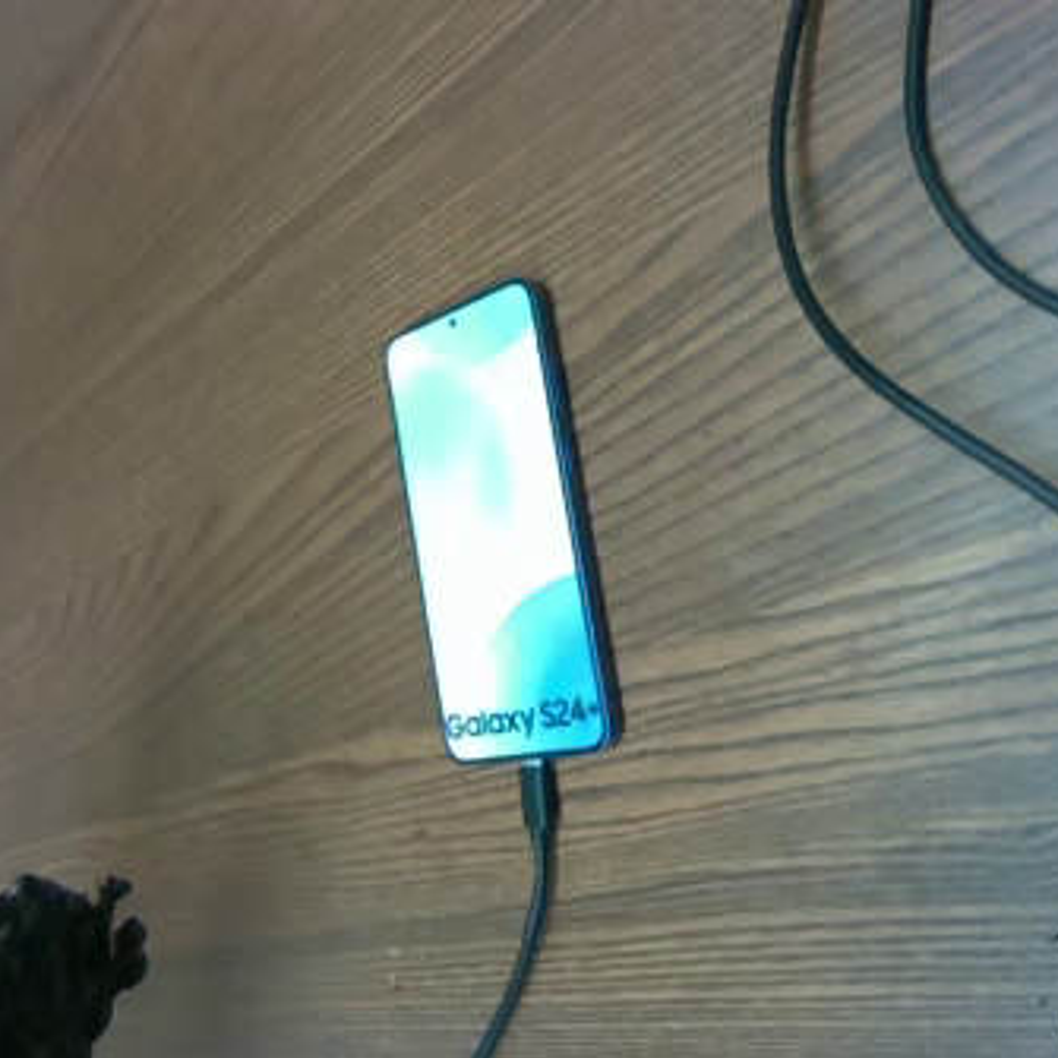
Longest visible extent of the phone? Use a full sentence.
The estimated length of the phone is 15.8cm.

